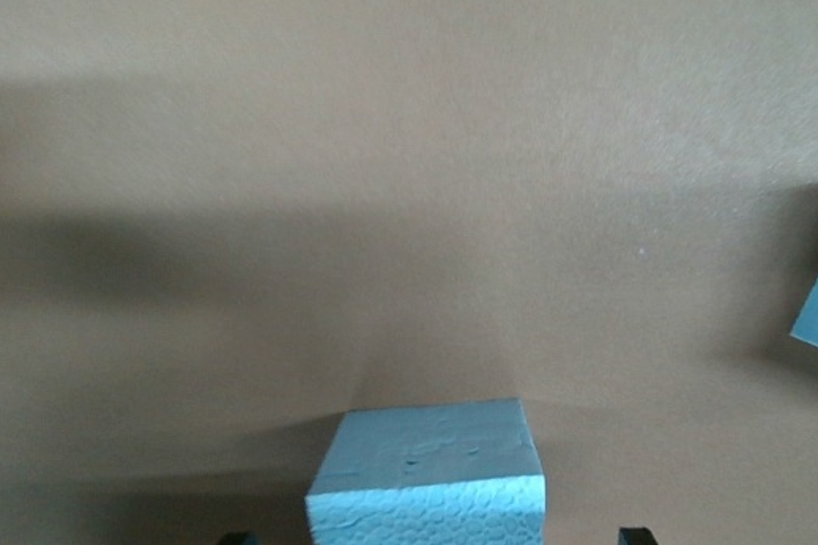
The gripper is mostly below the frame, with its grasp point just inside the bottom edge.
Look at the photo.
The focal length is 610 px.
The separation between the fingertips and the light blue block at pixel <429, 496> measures 2.5 cm.
